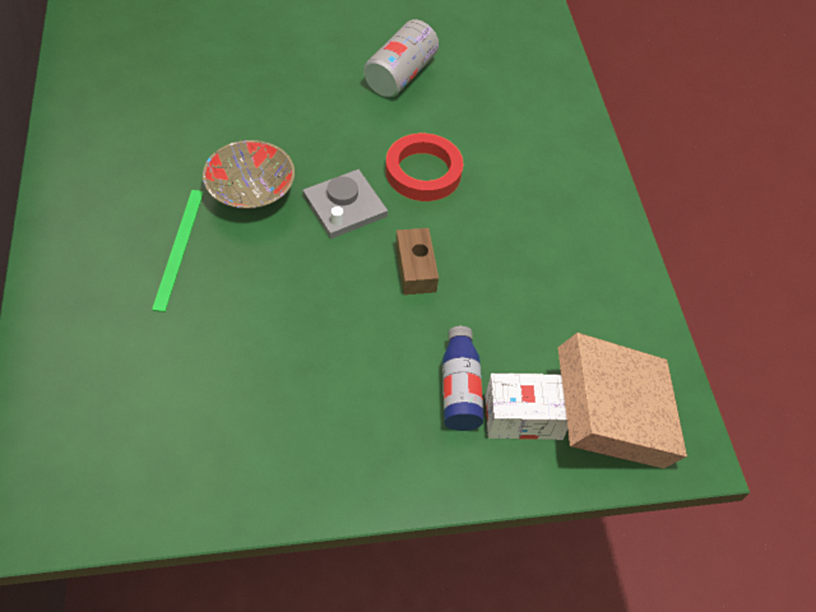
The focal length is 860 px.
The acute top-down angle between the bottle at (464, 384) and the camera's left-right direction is 90°.
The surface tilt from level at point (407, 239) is 1°.
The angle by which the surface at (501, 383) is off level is 0°.
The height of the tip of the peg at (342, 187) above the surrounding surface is 0.5 inches.
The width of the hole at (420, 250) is 0.9 inches.
